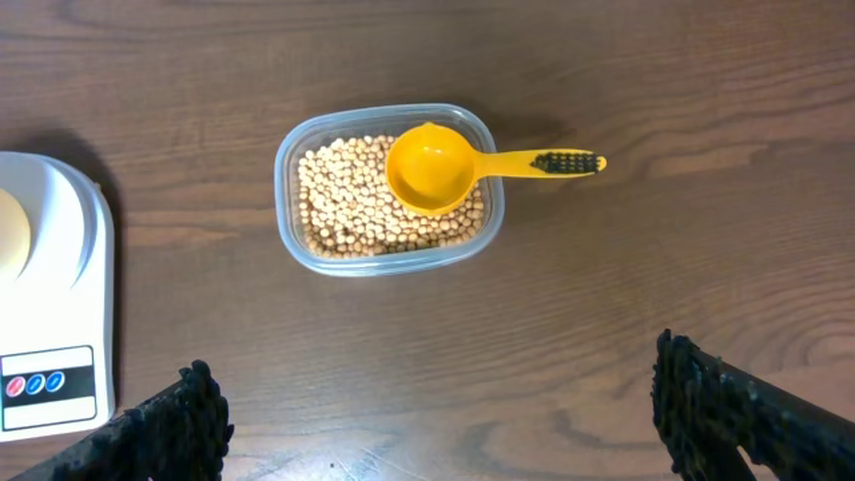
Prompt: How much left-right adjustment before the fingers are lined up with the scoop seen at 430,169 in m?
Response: 0.004m right.

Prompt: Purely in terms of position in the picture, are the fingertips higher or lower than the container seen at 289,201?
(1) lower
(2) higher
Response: (1) lower

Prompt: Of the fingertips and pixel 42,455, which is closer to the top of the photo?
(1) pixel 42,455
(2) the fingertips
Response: (2) the fingertips

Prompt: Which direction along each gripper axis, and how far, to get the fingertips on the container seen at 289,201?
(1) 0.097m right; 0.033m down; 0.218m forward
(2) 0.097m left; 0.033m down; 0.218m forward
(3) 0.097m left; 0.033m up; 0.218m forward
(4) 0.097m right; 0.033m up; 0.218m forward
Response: (2) 0.097m left; 0.033m down; 0.218m forward

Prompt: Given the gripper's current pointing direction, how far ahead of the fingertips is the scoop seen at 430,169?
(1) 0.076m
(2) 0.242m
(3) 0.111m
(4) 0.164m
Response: (2) 0.242m

